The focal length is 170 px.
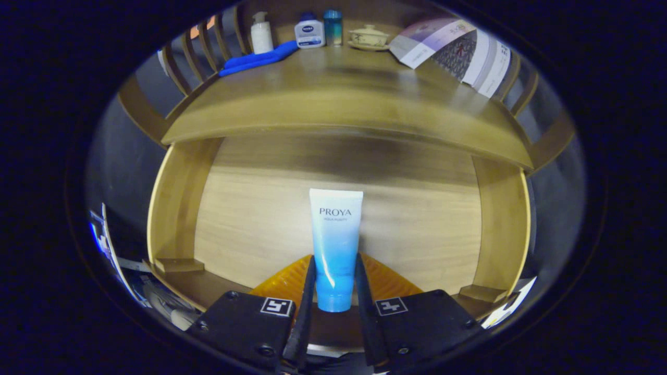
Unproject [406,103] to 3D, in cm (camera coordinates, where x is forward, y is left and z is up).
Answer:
(10.8, -5.4, 7.9)

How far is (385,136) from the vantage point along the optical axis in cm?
10.1

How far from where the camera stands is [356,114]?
0.336 ft

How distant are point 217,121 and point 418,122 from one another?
0.168m

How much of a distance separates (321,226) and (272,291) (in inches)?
2.83

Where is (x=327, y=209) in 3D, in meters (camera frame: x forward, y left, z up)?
(0.133, 0.009, -0.018)

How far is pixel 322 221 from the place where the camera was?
13.3cm

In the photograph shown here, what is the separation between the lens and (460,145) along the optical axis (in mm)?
95

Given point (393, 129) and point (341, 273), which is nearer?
point (393, 129)

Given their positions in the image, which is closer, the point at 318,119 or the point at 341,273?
the point at 318,119

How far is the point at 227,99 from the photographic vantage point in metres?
0.124

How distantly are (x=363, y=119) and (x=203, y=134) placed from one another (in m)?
0.142

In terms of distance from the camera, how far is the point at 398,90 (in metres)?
0.115

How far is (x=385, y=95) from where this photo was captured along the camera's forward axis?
112 millimetres

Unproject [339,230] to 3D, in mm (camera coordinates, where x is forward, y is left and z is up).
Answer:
(134, -1, -38)

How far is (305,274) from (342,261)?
35 mm

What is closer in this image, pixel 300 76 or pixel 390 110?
pixel 390 110

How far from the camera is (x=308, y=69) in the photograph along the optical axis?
137 mm

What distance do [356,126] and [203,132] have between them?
0.451ft

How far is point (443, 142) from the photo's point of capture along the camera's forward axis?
9.6 cm

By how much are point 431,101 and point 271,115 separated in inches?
5.27
